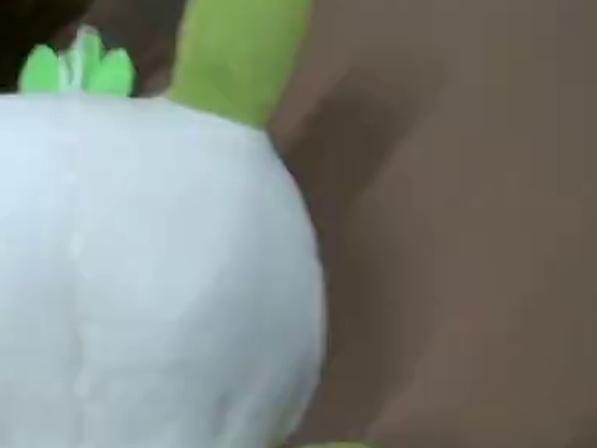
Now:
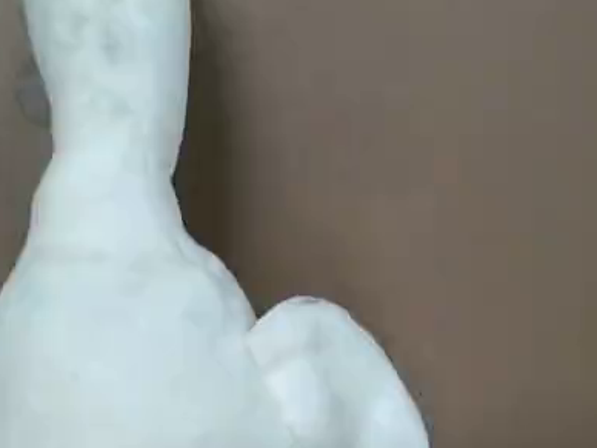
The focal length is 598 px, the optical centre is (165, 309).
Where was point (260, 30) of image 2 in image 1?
out of view
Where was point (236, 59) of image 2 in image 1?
out of view
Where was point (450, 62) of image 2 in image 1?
out of view
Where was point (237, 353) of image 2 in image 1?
out of view
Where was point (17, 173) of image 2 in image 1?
out of view
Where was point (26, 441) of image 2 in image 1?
out of view
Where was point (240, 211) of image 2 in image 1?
out of view
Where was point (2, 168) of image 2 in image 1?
out of view
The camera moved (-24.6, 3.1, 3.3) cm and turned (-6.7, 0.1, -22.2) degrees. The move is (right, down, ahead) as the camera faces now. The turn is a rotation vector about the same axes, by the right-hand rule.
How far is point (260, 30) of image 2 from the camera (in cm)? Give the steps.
In image 1: out of view, so can't triangulate
Depth by eye ~ 19.8 cm
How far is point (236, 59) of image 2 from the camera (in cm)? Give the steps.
In image 1: out of view, so can't triangulate
Depth by eye ~ 19.9 cm
